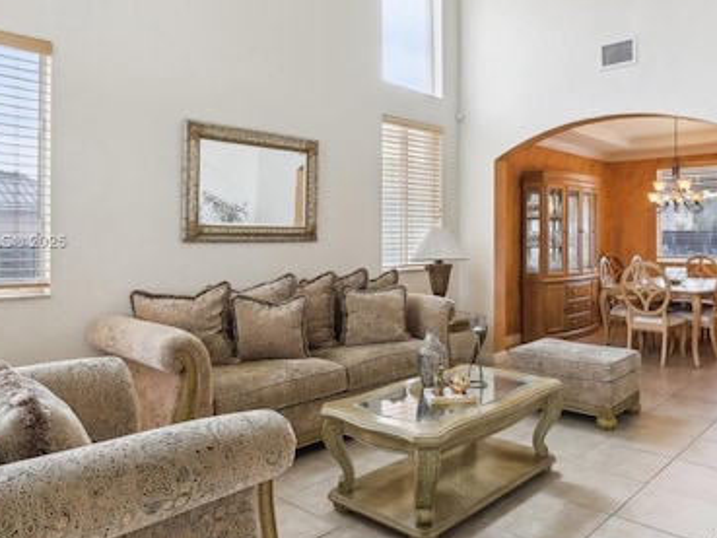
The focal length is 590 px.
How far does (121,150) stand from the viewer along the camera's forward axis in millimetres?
3811

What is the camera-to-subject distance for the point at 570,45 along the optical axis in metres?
4.88

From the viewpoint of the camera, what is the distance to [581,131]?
22.9 ft

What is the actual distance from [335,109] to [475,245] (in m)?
1.98

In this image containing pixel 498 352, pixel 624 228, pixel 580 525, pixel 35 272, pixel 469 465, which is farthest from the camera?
pixel 624 228

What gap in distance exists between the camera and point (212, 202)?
4.22m

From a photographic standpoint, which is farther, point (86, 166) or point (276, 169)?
point (276, 169)

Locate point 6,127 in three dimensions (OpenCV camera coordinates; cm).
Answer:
(-187, -77, 344)

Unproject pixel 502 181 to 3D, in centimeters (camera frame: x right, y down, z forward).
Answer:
(144, -87, 567)

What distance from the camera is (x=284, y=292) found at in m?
4.27

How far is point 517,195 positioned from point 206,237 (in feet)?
12.3

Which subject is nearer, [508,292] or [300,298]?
[300,298]

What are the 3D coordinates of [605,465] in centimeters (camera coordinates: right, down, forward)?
(136, 107, 312)

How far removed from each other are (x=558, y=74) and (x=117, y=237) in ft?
12.3

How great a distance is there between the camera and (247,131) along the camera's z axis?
4.34 m

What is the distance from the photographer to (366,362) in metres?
3.87

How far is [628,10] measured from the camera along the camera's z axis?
14.7ft

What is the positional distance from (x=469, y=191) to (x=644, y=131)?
309 centimetres

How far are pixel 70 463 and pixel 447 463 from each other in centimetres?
207

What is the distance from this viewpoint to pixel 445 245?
497 centimetres

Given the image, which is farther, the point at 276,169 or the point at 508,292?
the point at 508,292

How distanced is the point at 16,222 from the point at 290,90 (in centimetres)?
205

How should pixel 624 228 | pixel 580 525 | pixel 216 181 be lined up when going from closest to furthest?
1. pixel 580 525
2. pixel 216 181
3. pixel 624 228
